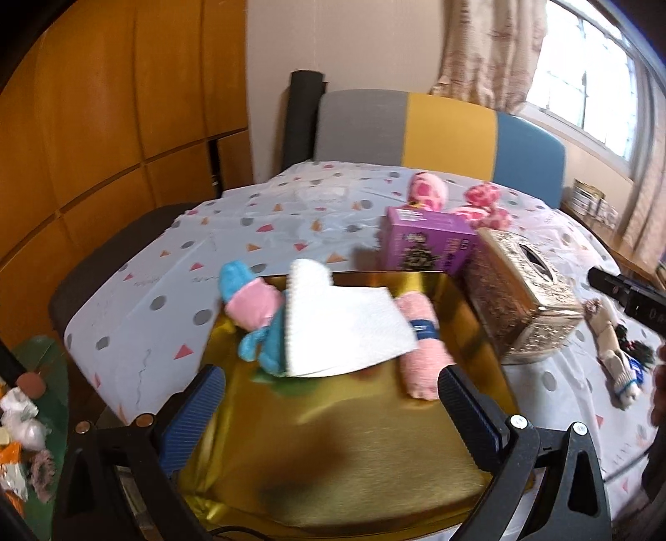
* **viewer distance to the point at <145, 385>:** 23.7 cm.
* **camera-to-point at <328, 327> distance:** 23.5 cm.
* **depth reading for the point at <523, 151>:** 71.4 cm.
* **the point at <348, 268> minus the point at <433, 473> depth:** 22.7 cm.
